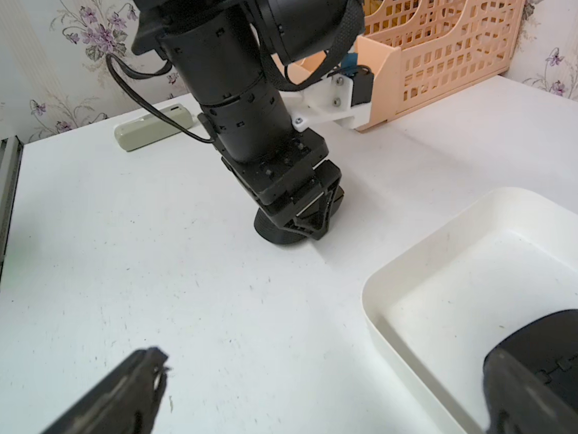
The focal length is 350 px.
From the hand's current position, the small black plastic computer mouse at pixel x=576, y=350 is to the right.
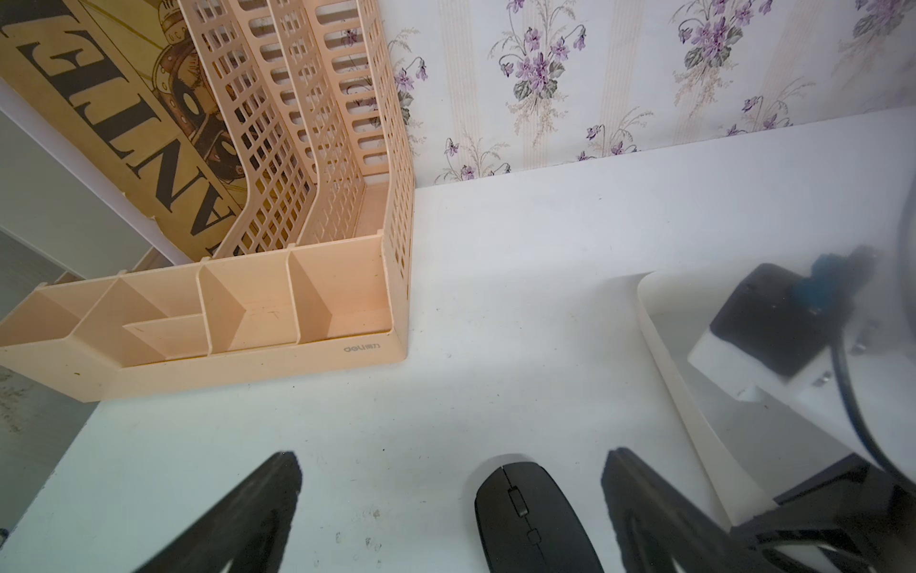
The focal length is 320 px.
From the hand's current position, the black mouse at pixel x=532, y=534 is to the right.
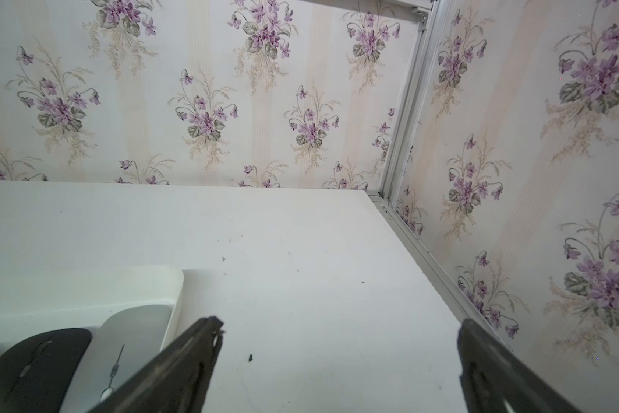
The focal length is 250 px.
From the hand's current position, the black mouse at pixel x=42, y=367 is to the left.
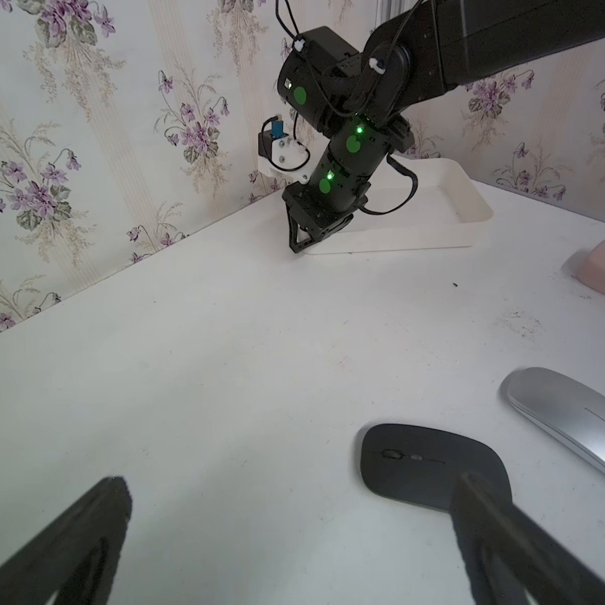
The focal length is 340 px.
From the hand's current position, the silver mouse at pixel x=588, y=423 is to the right.
